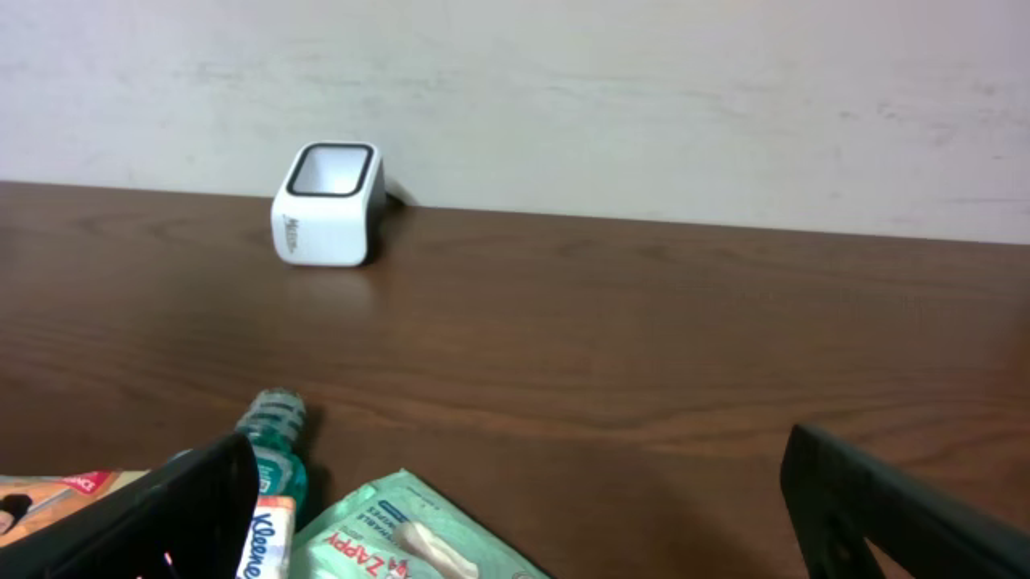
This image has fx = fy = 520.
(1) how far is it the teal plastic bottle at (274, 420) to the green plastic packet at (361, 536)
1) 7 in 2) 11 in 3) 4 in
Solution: 3
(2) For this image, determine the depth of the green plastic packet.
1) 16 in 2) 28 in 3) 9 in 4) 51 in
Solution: 3
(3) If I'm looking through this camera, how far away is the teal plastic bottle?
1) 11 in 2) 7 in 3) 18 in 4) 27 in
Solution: 1
